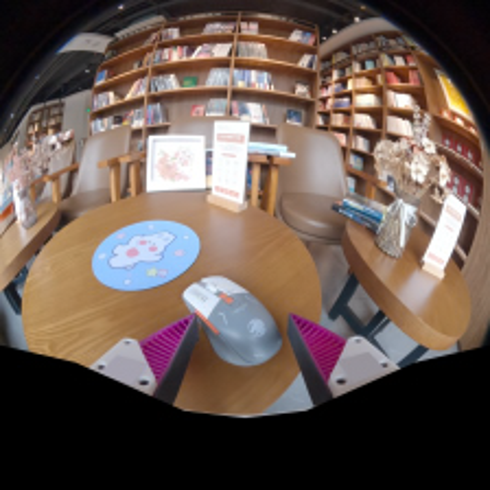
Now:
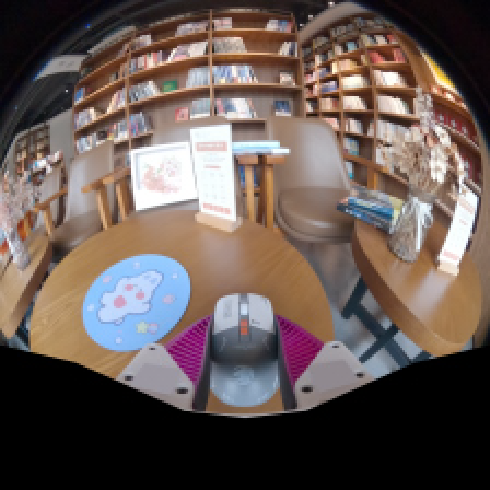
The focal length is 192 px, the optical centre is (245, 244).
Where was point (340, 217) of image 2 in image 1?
[334, 219]
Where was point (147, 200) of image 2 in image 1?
[158, 183]
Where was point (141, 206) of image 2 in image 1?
[151, 188]
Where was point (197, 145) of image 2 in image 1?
[218, 135]
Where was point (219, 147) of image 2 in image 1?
[237, 139]
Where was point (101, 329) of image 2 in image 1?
[111, 273]
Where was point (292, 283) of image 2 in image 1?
[286, 253]
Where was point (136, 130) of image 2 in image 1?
[152, 120]
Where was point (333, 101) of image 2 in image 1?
[344, 117]
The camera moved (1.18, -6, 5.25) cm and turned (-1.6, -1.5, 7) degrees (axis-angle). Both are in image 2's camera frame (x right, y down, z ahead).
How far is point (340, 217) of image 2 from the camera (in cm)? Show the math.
Match in image 1: (334, 219)
Lens distortion: too large to triangulate
Depth by eye ~ 65.0 cm
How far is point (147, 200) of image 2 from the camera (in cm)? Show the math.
Match in image 1: (158, 183)
Lens distortion: too large to triangulate
Depth by eye ~ 74.9 cm
